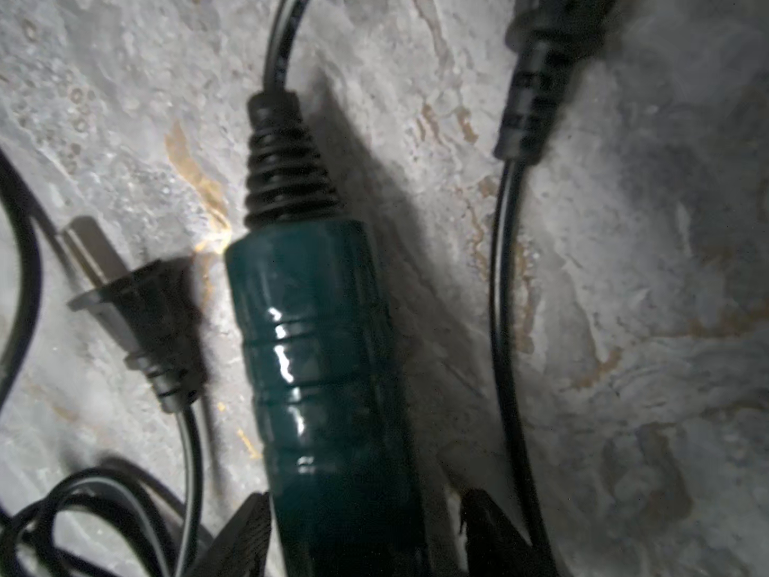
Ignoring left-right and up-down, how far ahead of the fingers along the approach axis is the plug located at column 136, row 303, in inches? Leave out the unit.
0.8
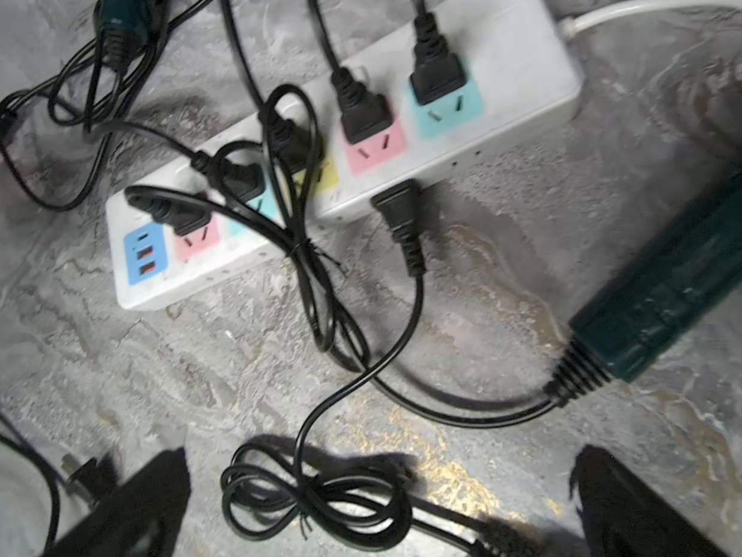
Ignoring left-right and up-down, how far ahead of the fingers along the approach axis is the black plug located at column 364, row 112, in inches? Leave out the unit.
5.9
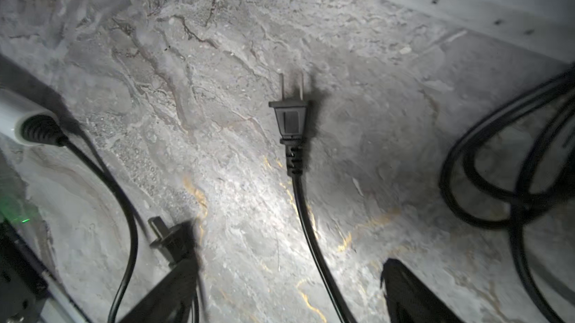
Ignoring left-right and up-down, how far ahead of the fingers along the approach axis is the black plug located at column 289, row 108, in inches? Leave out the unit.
2.8
